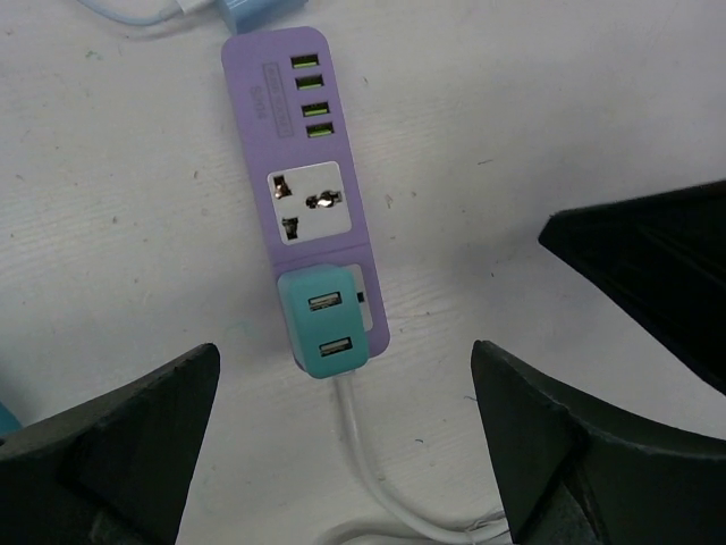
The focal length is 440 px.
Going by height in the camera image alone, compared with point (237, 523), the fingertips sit higher.
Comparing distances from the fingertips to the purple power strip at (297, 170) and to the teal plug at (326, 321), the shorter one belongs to the teal plug.
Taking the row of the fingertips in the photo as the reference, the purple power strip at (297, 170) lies above it.
